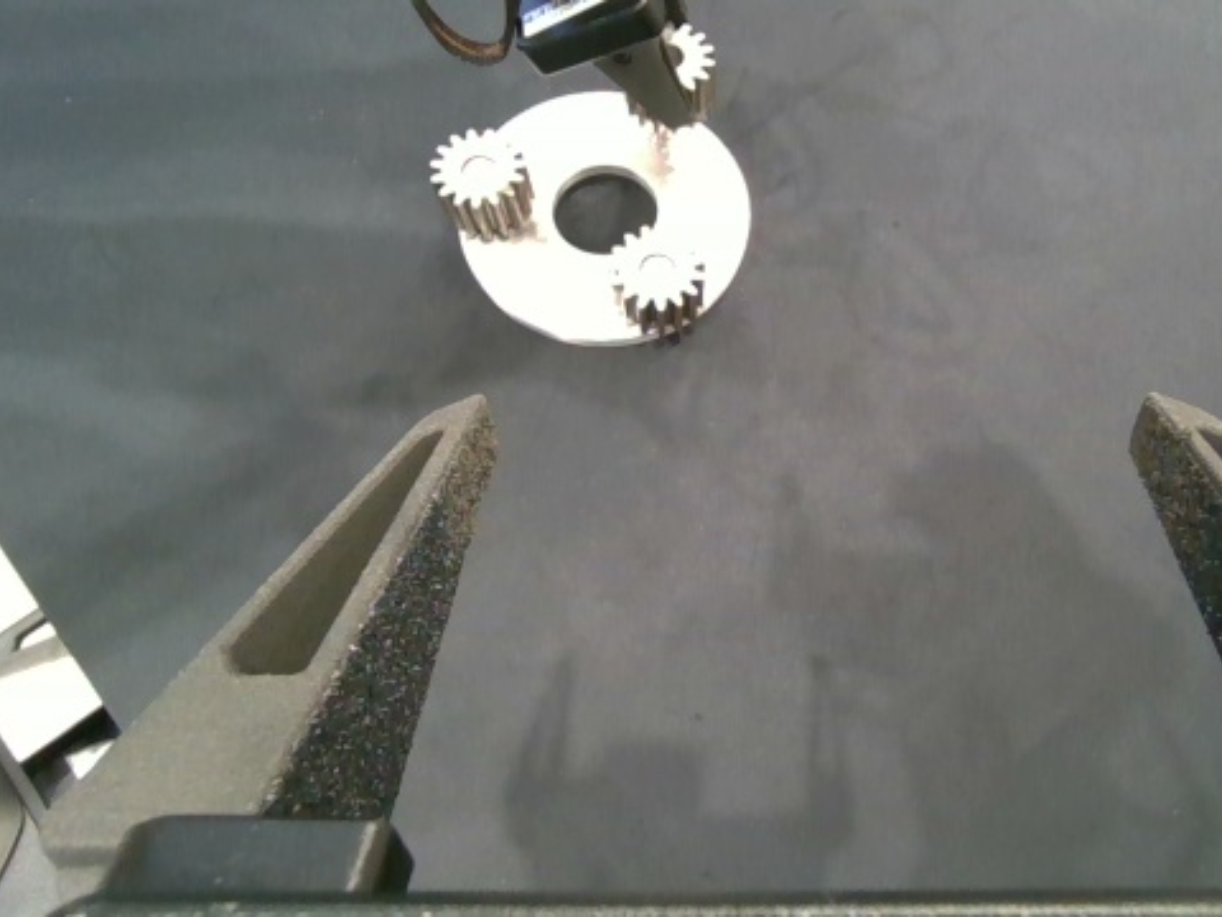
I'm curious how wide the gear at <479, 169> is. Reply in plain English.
40 mm
